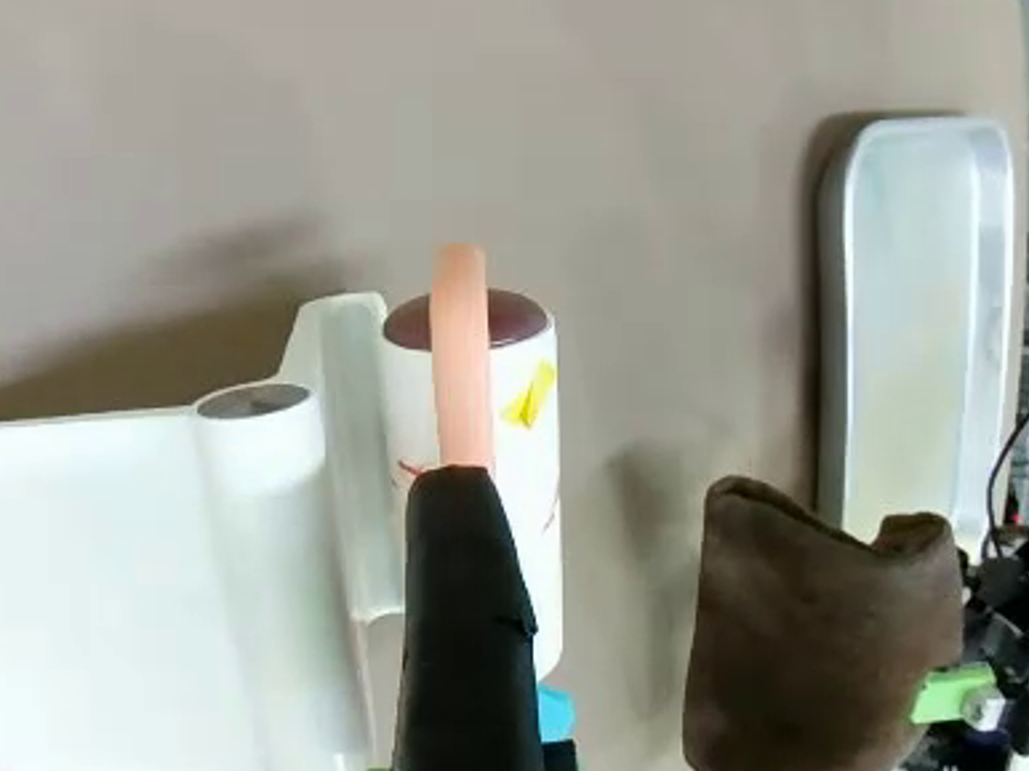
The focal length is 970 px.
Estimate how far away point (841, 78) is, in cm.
44.2
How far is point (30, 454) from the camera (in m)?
0.21
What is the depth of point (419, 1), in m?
0.28
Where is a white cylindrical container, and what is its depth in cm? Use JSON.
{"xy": [262, 430], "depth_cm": 17.9}
